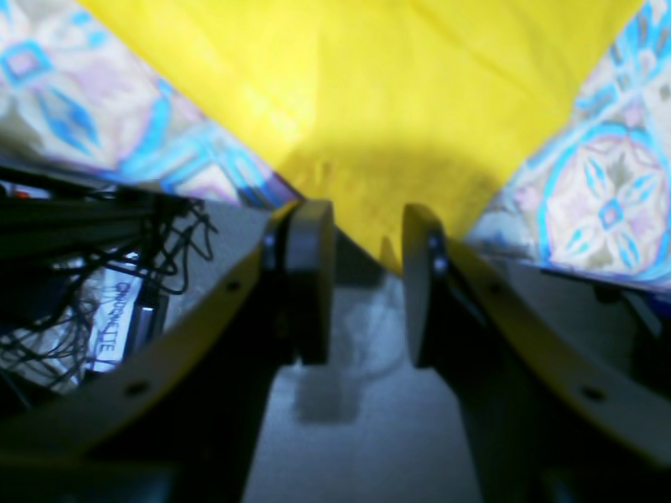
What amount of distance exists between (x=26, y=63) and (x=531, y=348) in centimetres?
17.1

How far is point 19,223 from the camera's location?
355 mm

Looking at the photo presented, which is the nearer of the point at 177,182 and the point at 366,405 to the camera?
the point at 177,182

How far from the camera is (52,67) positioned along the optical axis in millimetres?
134

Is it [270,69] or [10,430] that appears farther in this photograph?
[270,69]

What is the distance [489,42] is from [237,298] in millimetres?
153

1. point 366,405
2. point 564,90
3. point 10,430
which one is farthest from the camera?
point 366,405

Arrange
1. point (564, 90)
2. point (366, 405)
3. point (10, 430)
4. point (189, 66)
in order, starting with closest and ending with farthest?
1. point (10, 430)
2. point (189, 66)
3. point (564, 90)
4. point (366, 405)

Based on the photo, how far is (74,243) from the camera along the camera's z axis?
45.0 cm

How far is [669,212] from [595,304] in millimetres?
1100

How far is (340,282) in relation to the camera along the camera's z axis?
37.69 inches

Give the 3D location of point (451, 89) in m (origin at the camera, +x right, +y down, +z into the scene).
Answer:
(0.049, -0.068, 0.158)

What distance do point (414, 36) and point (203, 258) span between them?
0.831 meters

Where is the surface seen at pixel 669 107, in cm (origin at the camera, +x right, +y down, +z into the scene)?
(17.3, -7.5, 18.4)

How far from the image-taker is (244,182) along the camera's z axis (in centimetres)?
14.7

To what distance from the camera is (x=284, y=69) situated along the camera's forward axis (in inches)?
5.64

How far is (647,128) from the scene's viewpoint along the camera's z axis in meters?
0.183

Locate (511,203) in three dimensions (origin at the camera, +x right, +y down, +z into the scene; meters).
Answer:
(0.081, -0.022, 0.171)

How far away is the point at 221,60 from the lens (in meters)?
0.139

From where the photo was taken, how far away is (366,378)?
1.003 meters

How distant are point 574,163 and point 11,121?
22.6cm

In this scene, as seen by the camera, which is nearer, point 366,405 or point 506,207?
point 506,207

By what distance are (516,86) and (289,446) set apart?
3.293ft
